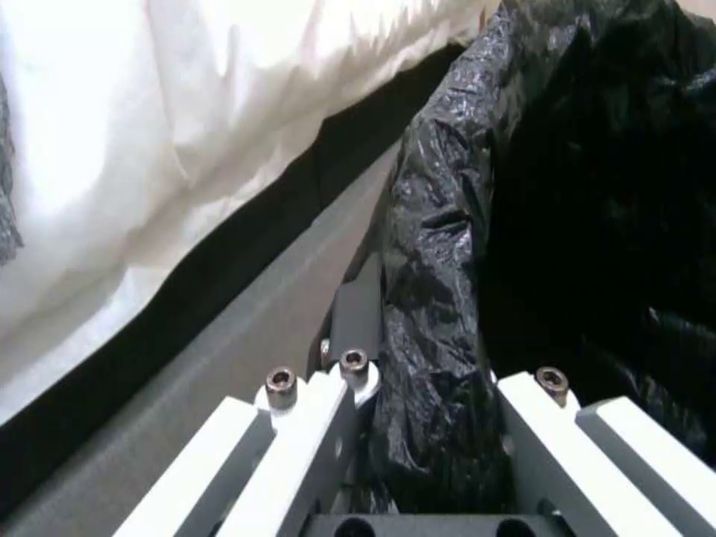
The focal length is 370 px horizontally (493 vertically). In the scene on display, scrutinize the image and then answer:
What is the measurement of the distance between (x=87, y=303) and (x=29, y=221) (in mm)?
57

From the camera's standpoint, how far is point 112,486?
1.020 feet

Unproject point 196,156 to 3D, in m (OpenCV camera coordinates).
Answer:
(-0.130, -0.068, 0.291)

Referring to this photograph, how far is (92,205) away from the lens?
8.31 inches

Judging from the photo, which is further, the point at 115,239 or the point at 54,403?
the point at 54,403

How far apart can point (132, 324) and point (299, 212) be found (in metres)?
0.237

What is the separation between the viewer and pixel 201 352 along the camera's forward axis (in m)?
0.371

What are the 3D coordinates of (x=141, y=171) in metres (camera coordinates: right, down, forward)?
(-0.145, -0.050, 0.242)

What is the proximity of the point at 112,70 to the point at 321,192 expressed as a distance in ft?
1.097

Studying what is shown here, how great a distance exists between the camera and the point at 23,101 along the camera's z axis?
177 millimetres

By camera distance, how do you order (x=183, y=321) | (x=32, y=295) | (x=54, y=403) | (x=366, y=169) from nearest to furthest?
(x=32, y=295)
(x=54, y=403)
(x=183, y=321)
(x=366, y=169)

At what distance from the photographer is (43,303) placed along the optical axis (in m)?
0.198

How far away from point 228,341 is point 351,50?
0.971ft

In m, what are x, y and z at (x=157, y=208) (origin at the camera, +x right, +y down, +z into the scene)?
(-0.147, -0.034, 0.264)

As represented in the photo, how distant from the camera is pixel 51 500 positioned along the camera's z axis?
0.907 feet

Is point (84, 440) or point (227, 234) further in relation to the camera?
point (227, 234)

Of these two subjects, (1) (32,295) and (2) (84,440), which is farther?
(2) (84,440)

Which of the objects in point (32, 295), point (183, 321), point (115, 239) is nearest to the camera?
point (32, 295)

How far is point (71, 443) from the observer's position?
0.289 metres

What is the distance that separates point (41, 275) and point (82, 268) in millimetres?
23

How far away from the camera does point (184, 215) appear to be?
0.299m

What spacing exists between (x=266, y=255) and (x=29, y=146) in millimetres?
279

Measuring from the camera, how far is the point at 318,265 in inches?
20.24
